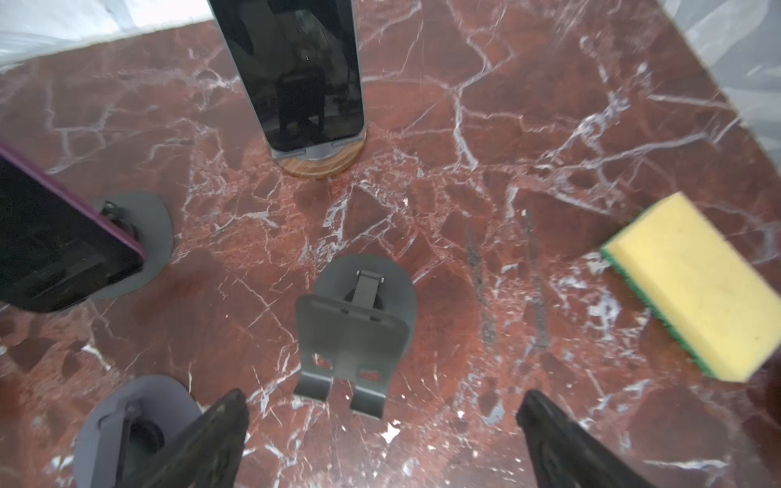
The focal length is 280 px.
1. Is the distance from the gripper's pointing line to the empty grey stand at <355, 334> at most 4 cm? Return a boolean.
True
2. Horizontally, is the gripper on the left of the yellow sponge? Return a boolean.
True
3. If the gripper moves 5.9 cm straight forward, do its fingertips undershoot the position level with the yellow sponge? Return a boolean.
True
